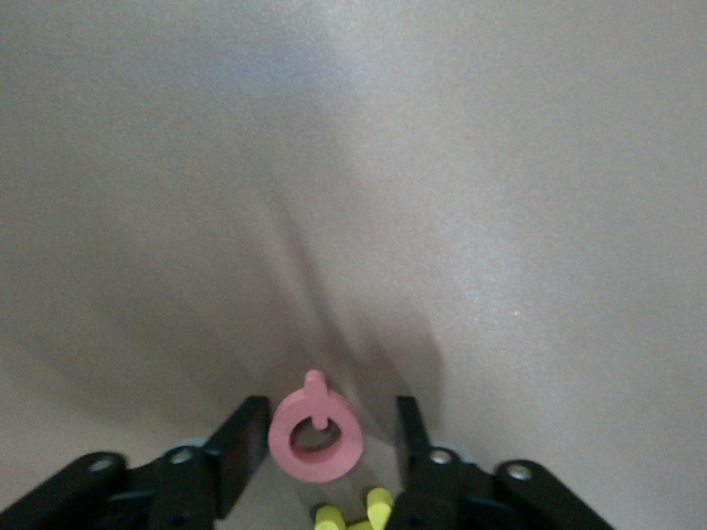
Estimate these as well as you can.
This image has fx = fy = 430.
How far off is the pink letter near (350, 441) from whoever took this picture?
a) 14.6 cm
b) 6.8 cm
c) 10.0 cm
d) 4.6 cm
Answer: a
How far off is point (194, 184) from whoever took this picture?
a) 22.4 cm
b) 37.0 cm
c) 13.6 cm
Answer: c
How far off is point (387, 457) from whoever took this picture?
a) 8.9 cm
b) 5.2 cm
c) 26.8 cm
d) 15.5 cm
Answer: d
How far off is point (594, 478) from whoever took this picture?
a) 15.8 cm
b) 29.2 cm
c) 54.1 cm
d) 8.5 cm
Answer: a
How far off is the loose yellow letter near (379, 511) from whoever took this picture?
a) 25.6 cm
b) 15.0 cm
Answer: b
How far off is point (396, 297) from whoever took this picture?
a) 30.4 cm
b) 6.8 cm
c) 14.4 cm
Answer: c
